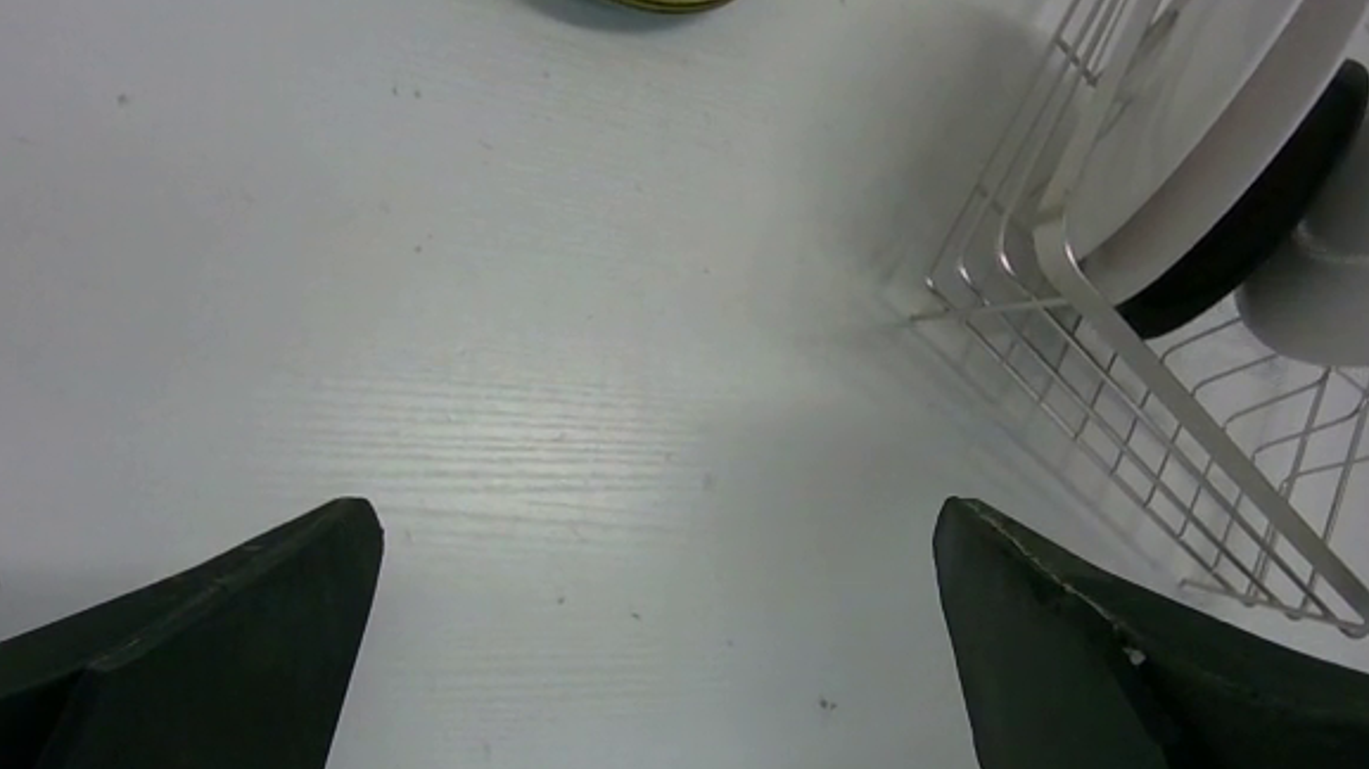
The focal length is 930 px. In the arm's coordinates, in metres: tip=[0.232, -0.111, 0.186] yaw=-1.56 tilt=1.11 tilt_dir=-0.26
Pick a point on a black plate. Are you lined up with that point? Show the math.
Black plate: at (1256, 221)
Spot straight below the gripper: (411, 541)
Error right in the picture ≈ 0.300 m
Error up in the picture ≈ 0.125 m
Picture right, in the arm's axes = (cos(yaw), sin(yaw)) = (cos(-1.56), sin(-1.56)) = (0.011, -1.000)
Picture up, in the arm's axes = (-sin(yaw), cos(yaw)) = (1.000, 0.011)
Move = error right × picture right + error up × picture up = 0.300 × (0.011, -1.000) + 0.125 × (1.000, 0.011) = (0.128, -0.299) m
Target = tip + move = (0.232, -0.111) + (0.128, -0.299) = (0.360, -0.410) m
Distance to move = √(0.128² + (-0.299)²) = 0.325 m
Lined up (within 0.02 m)? 0.325 ≥ 0.02, so no
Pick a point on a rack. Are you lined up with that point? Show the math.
Rack: at (1156, 440)
Spot straight below the gripper: (411, 541)
Error right in the picture ≈ 0.393 m
Error up in the picture ≈ 0.056 m
Picture right, in the arm's axes = (cos(yaw), sin(yaw)) = (cos(-1.56), sin(-1.56)) = (0.011, -1.000)
Picture up, in the arm's axes = (-sin(yaw), cos(yaw)) = (1.000, 0.011)
Move = error right × picture right + error up × picture up = 0.393 × (0.011, -1.000) + 0.056 × (1.000, 0.011) = (0.060, -0.392) m
Target = tip + move = (0.232, -0.111) + (0.060, -0.392) = (0.292, -0.503) m
Distance to move = √(0.060² + (-0.392)²) = 0.397 m
Lined up (within 0.02 m)? 0.397 ≥ 0.02, so no
